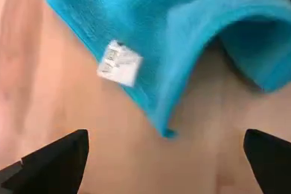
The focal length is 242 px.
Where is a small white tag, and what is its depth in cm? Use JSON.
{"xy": [119, 63], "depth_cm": 12.9}
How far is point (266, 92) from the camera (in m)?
0.12
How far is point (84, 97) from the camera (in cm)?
13.9
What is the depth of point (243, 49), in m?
0.12
